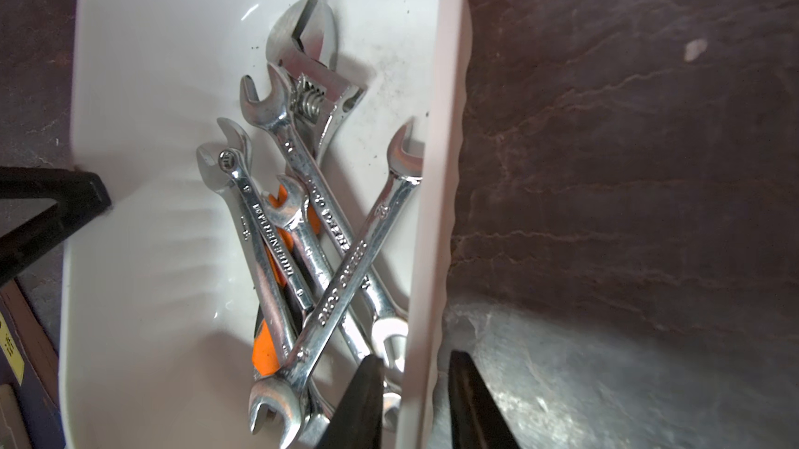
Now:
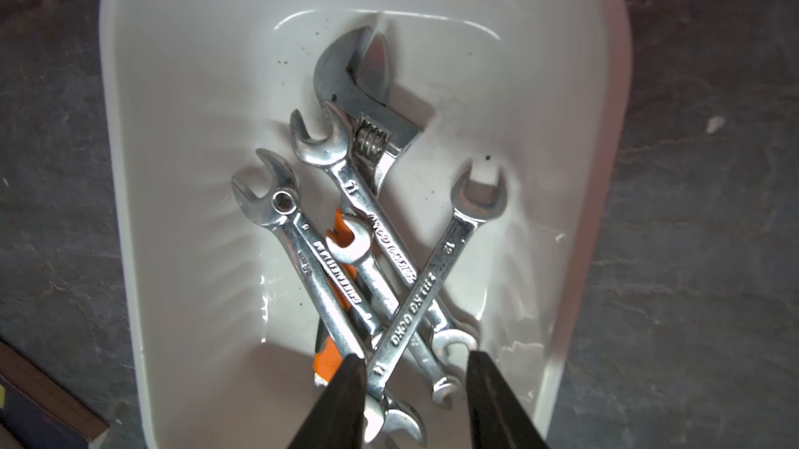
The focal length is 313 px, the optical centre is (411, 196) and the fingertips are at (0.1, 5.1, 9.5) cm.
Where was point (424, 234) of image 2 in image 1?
[368, 203]
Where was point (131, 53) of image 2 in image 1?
[102, 11]
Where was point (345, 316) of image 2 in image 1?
[280, 292]
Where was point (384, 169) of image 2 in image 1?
[327, 133]
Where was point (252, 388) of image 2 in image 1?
[194, 377]
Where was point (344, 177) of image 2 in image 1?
[283, 136]
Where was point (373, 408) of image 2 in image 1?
[291, 405]
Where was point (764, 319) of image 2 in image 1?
out of view
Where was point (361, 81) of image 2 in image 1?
[305, 46]
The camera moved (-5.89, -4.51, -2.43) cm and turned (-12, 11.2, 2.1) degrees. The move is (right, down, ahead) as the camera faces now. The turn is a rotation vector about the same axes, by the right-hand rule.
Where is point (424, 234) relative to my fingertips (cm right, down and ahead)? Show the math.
Match in image 1: (368, 203)
Lens distortion: small
Without the rotation = (368, 203) rotated by (12, -11.2, -2.1) degrees = (301, 138)
Parallax in x = 301 - 424 = -123 px
Pixels from centre = 301 - 411 = -110 px
Depth = (focal length · move right - pixels from centre · move ahead) / parallax = (313 · (-5.89) - (-110) · (-2.43)) / (-123) = (-1843.57 - 267.3) / (-123) = -2110.87 / (-123) = 17.2 cm
Right of the camera ≈ 0.7 cm
Down from the camera ≈ 1.9 cm
Offset = (right, down, depth) - fingertips = (0.7, 1.9, 17.2) - (0.1, 5.1, 9.5) = (0.6, -3.2, 7.7) cm
Between the fingers? no
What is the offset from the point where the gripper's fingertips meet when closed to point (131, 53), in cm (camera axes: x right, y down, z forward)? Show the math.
Match in image 1: (102, 11)
Lens distortion: small
Without the rotation = (102, 11) rotated by (12, -11.2, -2.1) degrees = (-155, -154)
Parallax in x = -155 - 131 = -286 px
Pixels from centre = -155 - 411 = -566 px
Depth = (focal length · move right - pixels from centre · move ahead) / parallax = (313 · (-5.89) - (-566) · (-2.43)) / (-286) = (-1843.57 - 1375.38) / (-286) = -3218.95 / (-286) = 11.3 cm
Right of the camera ≈ -10.2 cm
Down from the camera ≈ -4.8 cm
Offset = (right, down, depth) - fingertips = (-10.2, -4.8, 11.3) - (0.1, 5.1, 9.5) = (-10.3, -9.9, 1.8) cm
Between the fingers? no
